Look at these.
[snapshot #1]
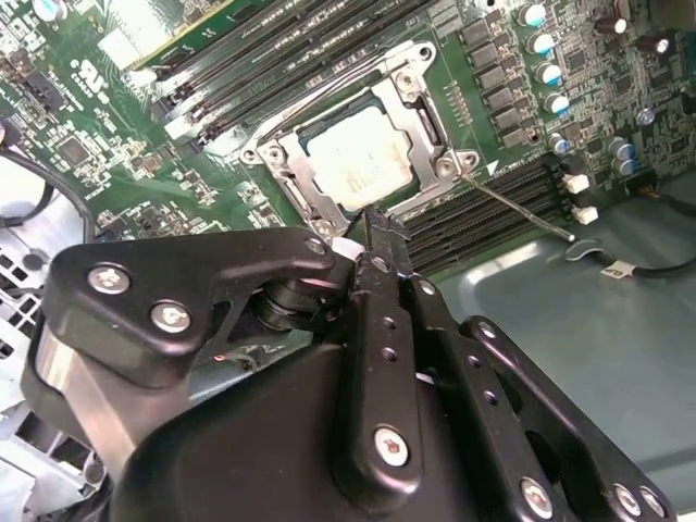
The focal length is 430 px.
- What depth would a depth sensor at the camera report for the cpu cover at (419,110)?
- 20cm
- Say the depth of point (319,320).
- 11cm
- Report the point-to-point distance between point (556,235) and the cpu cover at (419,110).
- 11cm
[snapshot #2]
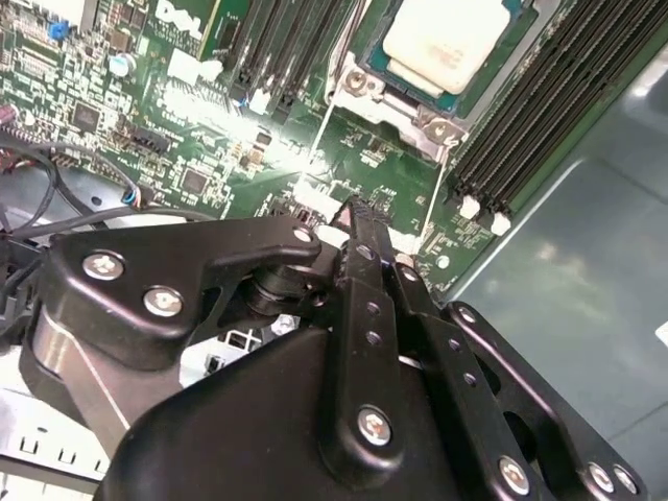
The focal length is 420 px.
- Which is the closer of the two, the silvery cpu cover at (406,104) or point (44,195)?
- the silvery cpu cover at (406,104)
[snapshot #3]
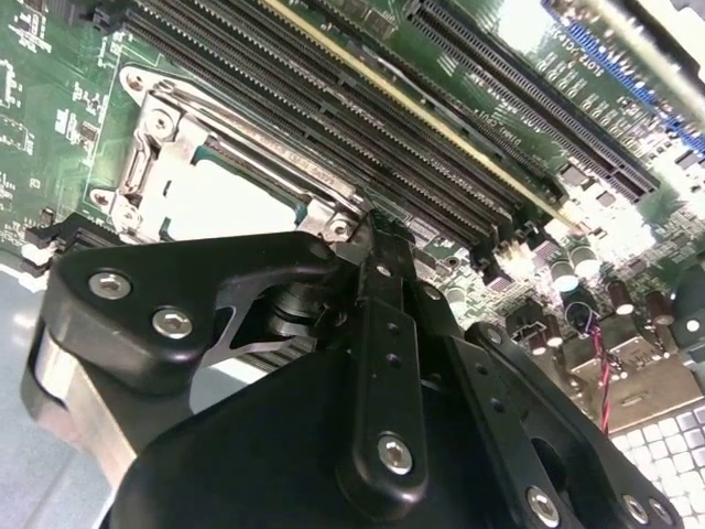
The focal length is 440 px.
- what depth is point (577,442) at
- 9cm
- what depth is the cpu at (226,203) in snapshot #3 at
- 15cm
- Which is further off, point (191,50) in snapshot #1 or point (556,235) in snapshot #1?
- point (556,235) in snapshot #1
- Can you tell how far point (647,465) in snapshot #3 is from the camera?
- 15cm
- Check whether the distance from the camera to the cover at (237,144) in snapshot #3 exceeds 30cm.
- no
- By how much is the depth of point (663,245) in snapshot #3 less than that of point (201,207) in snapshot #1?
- 8cm
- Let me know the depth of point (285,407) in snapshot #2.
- 7cm
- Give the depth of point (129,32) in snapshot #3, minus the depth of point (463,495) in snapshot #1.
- 6cm
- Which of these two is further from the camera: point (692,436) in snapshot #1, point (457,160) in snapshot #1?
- point (457,160) in snapshot #1
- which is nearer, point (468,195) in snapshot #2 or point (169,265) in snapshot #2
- point (169,265) in snapshot #2
